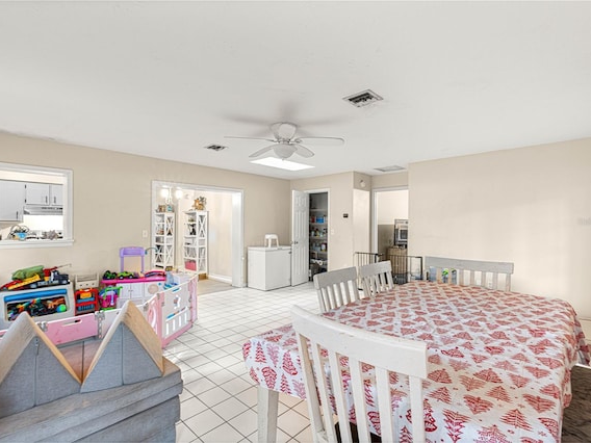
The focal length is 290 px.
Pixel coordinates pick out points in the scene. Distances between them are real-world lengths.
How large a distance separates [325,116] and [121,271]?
3641 mm

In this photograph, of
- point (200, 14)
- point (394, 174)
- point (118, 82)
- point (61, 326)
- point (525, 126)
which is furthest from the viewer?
point (394, 174)

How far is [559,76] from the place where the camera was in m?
2.17

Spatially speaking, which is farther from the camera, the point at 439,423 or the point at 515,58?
the point at 515,58

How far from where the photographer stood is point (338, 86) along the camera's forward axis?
2282mm

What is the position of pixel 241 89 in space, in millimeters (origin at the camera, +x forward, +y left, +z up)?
(2310, 430, 1039)

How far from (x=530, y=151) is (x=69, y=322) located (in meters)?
5.37

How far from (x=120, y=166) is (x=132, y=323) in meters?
3.83

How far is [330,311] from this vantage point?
1984mm

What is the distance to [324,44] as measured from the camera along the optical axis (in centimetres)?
175

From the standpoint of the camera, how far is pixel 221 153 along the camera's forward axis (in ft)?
14.3

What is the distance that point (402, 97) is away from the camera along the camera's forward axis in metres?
2.50

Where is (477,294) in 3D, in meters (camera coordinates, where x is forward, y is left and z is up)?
(2.54, -1.51, -0.61)

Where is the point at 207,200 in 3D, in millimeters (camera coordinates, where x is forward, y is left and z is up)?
(7171, 2188, 527)

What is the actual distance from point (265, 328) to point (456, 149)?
3598mm

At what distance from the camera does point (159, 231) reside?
299 inches

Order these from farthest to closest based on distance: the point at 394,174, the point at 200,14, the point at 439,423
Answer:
the point at 394,174, the point at 200,14, the point at 439,423

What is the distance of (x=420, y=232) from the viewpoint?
507cm

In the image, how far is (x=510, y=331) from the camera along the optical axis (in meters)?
1.68

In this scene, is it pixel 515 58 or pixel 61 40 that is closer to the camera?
pixel 61 40

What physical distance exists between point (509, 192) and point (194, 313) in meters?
4.67

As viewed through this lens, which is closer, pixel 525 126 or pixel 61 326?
pixel 61 326

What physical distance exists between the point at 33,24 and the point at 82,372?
5.95ft
